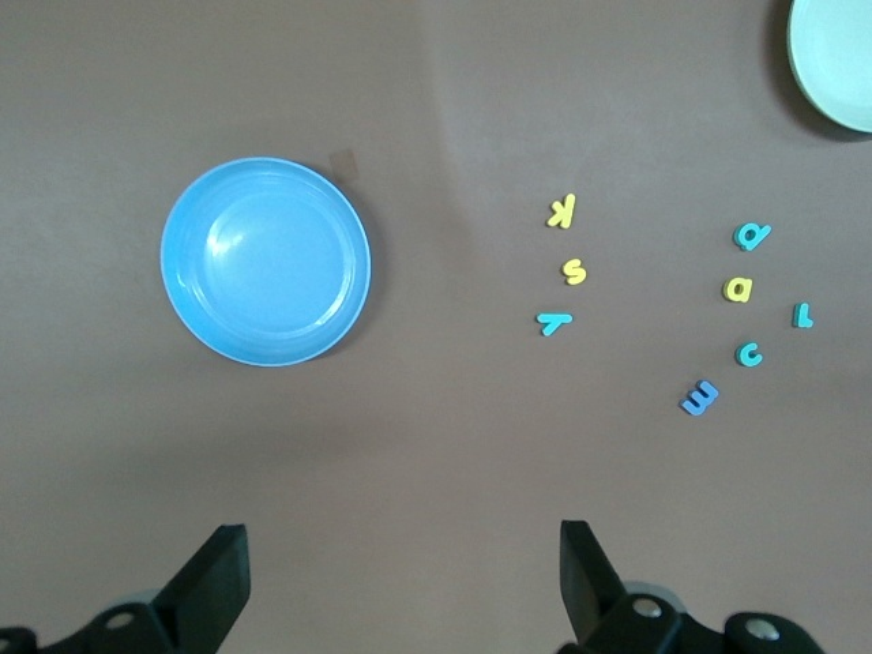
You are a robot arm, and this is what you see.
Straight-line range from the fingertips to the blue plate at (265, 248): 16.3 in.
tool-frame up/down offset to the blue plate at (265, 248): Up 4.5 in.
